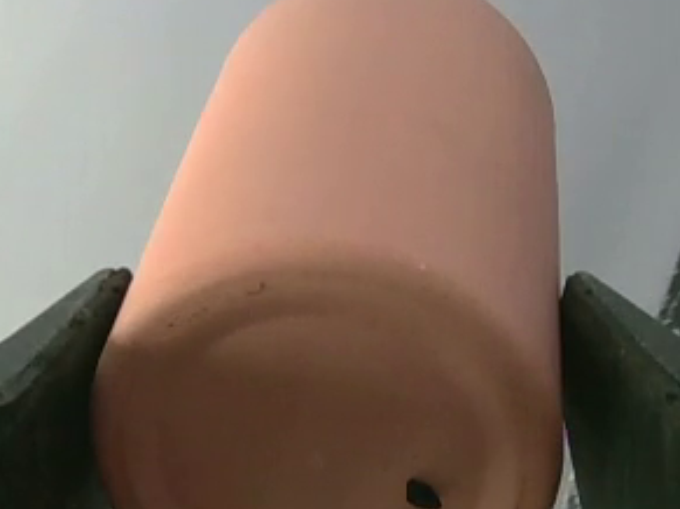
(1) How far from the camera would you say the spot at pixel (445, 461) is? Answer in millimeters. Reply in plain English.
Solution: From the lens, the spot at pixel (445, 461) is about 113 mm away.
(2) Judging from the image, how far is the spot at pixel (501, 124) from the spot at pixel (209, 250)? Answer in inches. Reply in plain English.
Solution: The actual distance between the spot at pixel (501, 124) and the spot at pixel (209, 250) is close to 2.0 in.
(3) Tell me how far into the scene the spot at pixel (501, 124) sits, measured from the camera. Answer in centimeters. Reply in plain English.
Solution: In this image, the depth of the spot at pixel (501, 124) is roughly 13.3 cm.
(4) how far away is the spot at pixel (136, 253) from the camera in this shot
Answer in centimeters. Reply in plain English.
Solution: Measured from the camera, the spot at pixel (136, 253) is 84.7 cm away.
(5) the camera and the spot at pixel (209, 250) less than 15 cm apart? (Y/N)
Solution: Y.
